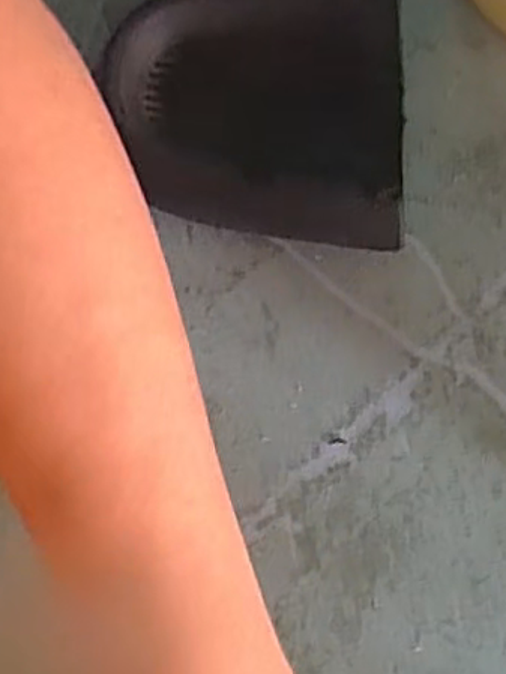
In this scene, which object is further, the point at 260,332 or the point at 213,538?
the point at 260,332

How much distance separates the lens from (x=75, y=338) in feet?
0.67

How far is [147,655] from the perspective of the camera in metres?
0.19

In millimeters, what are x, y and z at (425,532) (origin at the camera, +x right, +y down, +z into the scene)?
(59, 66, 293)

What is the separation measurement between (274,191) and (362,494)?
0.11 metres

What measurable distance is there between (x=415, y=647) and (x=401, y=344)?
10.2 centimetres

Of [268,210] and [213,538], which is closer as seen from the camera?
[213,538]

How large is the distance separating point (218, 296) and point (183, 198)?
37 mm

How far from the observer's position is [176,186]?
0.999ft

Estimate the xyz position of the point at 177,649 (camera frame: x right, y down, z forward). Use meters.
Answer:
(-0.016, 0.068, 0.194)

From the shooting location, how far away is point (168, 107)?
1.049 feet

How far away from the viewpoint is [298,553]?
0.971 feet

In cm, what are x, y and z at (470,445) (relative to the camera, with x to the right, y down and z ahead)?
(7.5, 3.7, 29.6)

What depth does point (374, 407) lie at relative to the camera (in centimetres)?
30.2

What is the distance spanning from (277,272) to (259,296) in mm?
11

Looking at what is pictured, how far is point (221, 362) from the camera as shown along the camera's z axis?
31.3 centimetres

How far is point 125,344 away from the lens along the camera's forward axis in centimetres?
20.7

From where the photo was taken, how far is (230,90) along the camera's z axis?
0.31 metres

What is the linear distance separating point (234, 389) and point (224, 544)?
103mm

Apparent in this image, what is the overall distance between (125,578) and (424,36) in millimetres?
239
